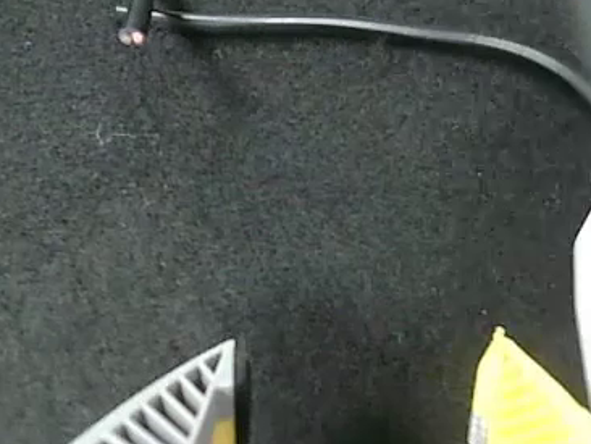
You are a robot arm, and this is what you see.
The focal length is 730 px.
- What's the depth to the point at (81, 26)? A rough figure will do. Reply in plain English.
- It's about 0.19 metres away.
- Quick one: how much further out is the point at (260, 252) than the point at (157, 420)? A rough figure will do. Reply in plain English.
- About 0.06 metres further away.
- What is the depth value of the point at (301, 236)? A rough figure will do. Reply in plain English.
- About 0.16 metres.
- What's the 3D distance the point at (359, 163) to the point at (260, 252)? A rough figure will do. Reply in plain English.
- Somewhere around 0.03 metres.
- For this image, determine the depth of the point at (94, 265). A rough figure will do. Reply in plain English.
- 0.17 metres from the camera.
